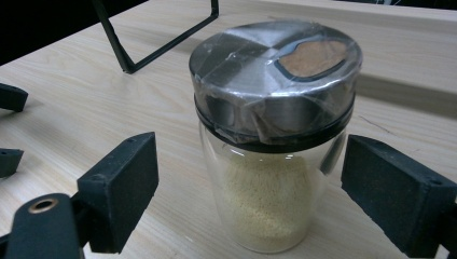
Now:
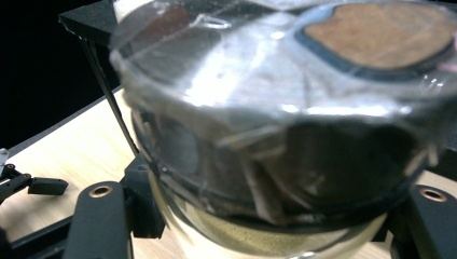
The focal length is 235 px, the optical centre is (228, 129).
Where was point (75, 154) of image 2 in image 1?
[45, 75]
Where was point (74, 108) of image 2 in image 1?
hidden
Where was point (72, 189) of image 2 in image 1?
[36, 105]
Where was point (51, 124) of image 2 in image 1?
hidden
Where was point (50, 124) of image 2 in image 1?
hidden
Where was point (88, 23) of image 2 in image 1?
out of view
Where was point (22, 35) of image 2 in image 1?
out of view
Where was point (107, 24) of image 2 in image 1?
out of view
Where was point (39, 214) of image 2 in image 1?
out of view
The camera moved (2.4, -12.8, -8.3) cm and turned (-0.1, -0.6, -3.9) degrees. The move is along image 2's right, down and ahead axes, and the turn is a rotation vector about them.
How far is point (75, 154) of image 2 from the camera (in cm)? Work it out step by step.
Same point in image 1: (45, 75)
Lens distortion: small
Corrected for the turn = (45, 75) rotated by (0.1, 0.6, 3.9) degrees = (53, 63)
Parallax in y = 63 − 154 = -91 px
Pixels from centre = 63 − 129 = -66 px
Depth = (focal length × move down − pixels from centre × move ahead) / parallax = (235 × (-12.8) − (-66) × (-8.3)) / (-91) = (-3008 − 547.8) / (-91) = -3555.8 / (-91) = 39.1 cm
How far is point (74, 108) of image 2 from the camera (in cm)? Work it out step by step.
Same point in image 1: hidden, so can't triangulate
Depth ≈ 112.7 cm
